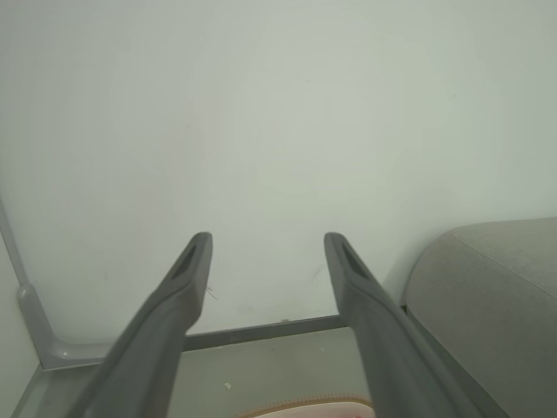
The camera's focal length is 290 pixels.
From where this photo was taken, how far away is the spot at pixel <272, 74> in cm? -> ~50.0 cm
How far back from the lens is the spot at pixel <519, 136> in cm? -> ~67.8 cm
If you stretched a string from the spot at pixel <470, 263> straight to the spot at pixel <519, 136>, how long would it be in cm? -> ~36.0 cm
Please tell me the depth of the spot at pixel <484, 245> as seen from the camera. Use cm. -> ~58.7 cm
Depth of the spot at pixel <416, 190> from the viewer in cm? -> ~67.7 cm
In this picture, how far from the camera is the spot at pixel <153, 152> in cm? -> ~50.7 cm
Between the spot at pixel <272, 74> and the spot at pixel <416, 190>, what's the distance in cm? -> ~42.9 cm
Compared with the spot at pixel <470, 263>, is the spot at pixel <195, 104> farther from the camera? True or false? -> false
